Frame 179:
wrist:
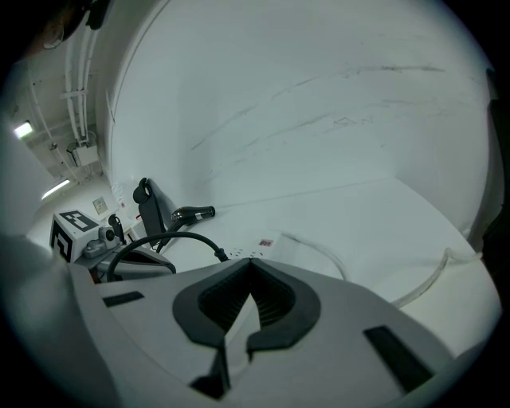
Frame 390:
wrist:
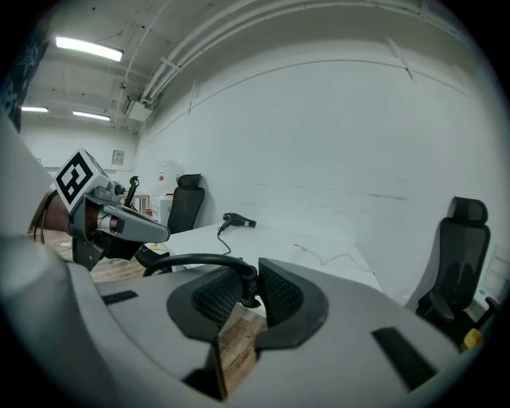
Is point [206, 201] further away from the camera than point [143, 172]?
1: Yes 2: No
2

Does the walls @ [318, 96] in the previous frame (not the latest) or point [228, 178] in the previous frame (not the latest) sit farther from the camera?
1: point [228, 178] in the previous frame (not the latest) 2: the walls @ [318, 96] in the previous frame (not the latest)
1

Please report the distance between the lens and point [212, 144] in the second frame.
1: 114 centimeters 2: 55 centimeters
1

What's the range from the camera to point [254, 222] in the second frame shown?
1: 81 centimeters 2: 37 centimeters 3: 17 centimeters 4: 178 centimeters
1

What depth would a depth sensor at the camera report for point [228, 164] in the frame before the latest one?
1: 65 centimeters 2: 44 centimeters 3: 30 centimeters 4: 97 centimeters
2

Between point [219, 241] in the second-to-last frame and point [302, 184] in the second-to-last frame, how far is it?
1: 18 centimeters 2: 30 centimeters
2

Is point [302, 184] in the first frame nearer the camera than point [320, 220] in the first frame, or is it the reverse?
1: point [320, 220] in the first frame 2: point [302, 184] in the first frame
1

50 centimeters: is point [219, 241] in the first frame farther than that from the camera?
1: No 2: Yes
1

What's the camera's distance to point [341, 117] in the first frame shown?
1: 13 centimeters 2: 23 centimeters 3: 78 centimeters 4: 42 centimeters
2

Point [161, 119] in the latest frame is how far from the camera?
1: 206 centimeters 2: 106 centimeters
1

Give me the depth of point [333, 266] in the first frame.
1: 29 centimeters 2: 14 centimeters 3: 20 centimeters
2

